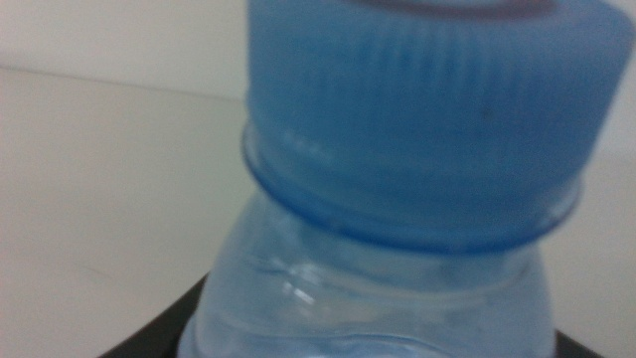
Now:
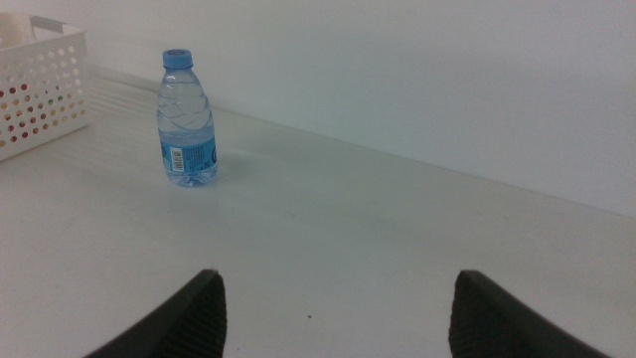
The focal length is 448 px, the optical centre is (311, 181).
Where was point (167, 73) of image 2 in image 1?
out of view
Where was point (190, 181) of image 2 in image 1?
out of view
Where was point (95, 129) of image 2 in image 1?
out of view
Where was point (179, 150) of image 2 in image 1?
out of view
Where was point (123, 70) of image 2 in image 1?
out of view
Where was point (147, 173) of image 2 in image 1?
out of view
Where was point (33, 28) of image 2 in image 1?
out of view
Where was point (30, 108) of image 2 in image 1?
out of view
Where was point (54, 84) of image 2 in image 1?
out of view
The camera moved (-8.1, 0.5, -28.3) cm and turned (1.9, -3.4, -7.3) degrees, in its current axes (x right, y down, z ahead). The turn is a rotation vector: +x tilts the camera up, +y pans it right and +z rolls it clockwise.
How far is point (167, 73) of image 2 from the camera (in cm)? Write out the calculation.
In image 1: out of view, so can't triangulate
Depth ~ 51.5 cm
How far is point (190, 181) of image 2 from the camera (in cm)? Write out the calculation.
In image 1: out of view, so can't triangulate
Depth ~ 56.8 cm
